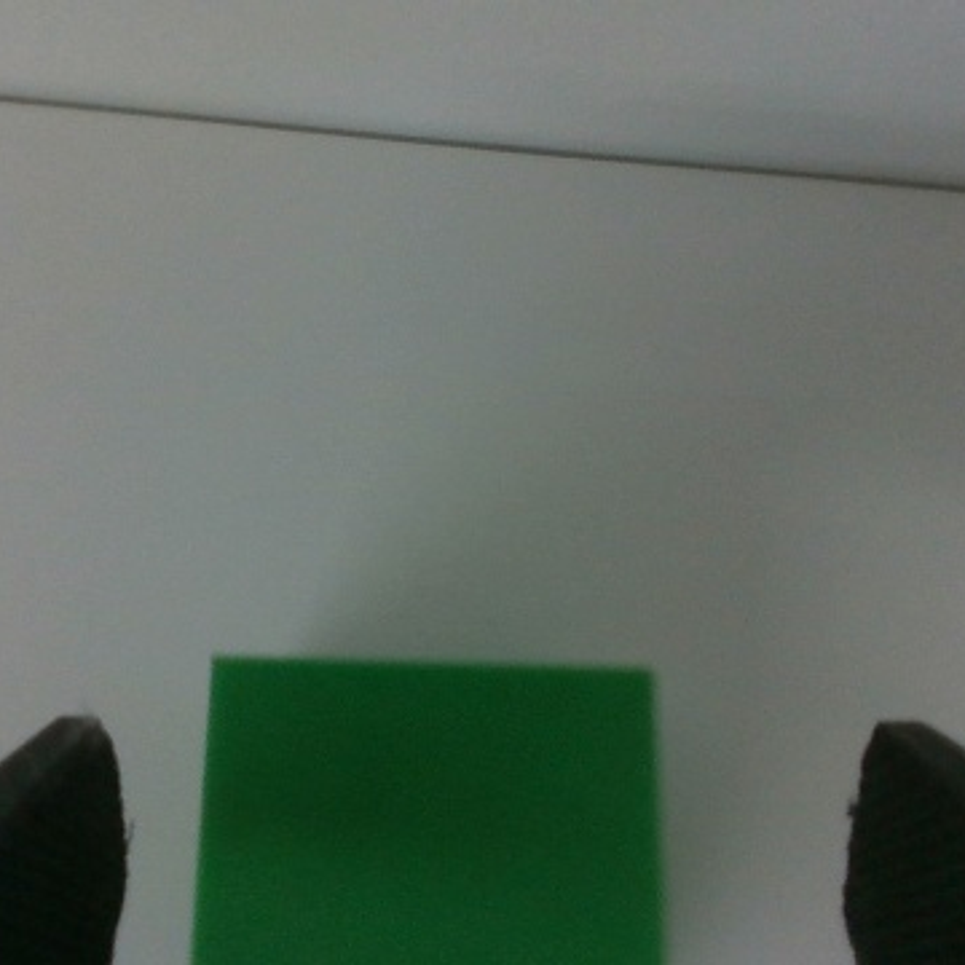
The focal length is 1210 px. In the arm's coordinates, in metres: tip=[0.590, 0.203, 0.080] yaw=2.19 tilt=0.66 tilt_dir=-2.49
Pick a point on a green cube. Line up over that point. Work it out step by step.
Green cube: at (432, 810)
Spot straight below the gripper: (480, 817)
Offset right in the picture ≈ -0.007 m
Offset up in the picture ≈ 0.001 m
Picture right, in the arm's axes = (cos(yaw), sin(yaw)) = (cos(2.19), sin(2.19)) = (-0.580, 0.814)
Picture up, in the arm's axes = (-sin(yaw), cos(yaw)) = (-0.814, -0.580)
Move = offset right × picture right + offset up × picture up = -0.007 × (-0.580, 0.814) + 0.001 × (-0.814, -0.580) = (0.003, -0.006) m
Target = tip + move = (0.590, 0.203) + (0.003, -0.006) = (0.593, 0.197) m
Length of the move = √(0.003² + (-0.006)²) = 0.007 m
Lined up before the move (within 0.02 m)? 0.007 < 0.02, so yes
